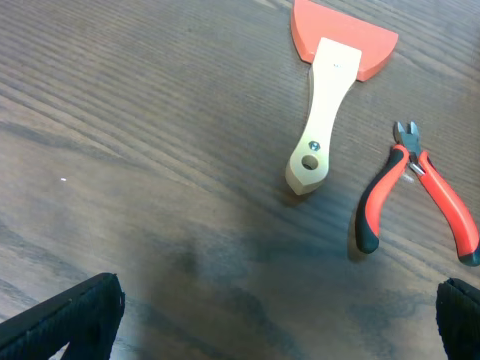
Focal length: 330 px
Question: Gripper-to-cream handle at (337, 58) alignment offset, please. Give it in metres. Digits only. Positive means right and down.
Answer: (+0.042, -0.048)

Question: How far does the hand have to reach forward to get level with the cream handle at (337, 58), in metres? Digits only.
Answer: 0.187

